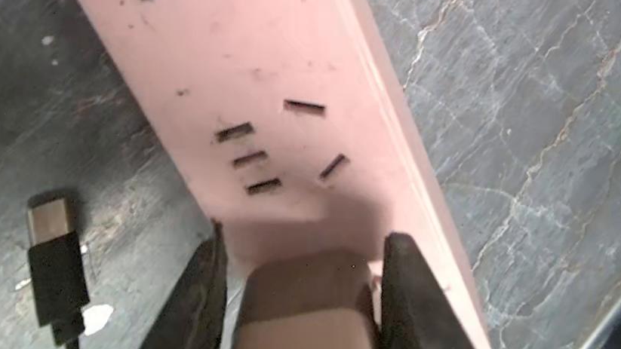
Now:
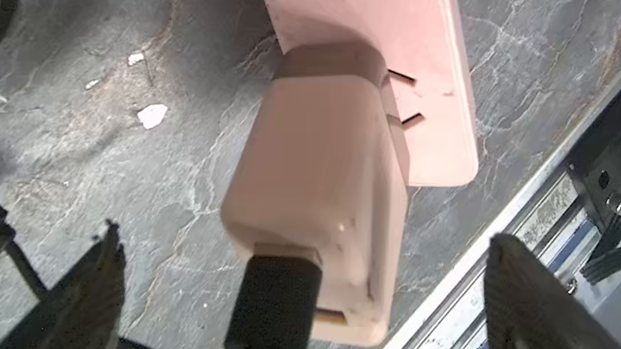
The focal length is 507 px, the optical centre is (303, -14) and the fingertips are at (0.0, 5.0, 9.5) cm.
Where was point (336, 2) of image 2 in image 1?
[295, 209]
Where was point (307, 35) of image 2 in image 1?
[269, 253]
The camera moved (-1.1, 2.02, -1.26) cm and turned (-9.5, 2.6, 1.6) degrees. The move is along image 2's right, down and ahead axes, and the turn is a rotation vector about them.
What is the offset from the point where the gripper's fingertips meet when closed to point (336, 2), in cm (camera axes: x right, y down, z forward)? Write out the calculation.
Same point in image 1: (295, 209)
Lens distortion: small, but non-square pixels can throw off triangulation
Depth: about 11.8 cm
Right of the camera = (x - centre x) * depth / focal length = (336 - 303) * 11.8 / 507 = 0.8 cm
Down from the camera = (y - centre y) * depth / focal length = (2 - (-14)) * 11.8 / 507 = 0.4 cm
Offset = (right, down, depth) - fingertips = (0.8, 0.4, 11.8) - (0.0, 5.0, 9.5) = (0.8, -4.6, 2.3) cm
Between the fingers? no
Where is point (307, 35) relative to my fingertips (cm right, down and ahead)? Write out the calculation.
Same point in image 1: (269, 253)
Lens distortion: small, but non-square pixels can throw off triangulation
Depth: about 12.4 cm
Right of the camera = (x - centre x) * depth / focal length = (307 - 303) * 12.4 / 507 = 0.1 cm
Down from the camera = (y - centre y) * depth / focal length = (35 - (-14)) * 12.4 / 507 = 1.2 cm
Offset = (right, down, depth) - fingertips = (0.1, 1.2, 12.4) - (0.0, 5.0, 9.5) = (0.1, -3.8, 2.9) cm
Between the fingers? no
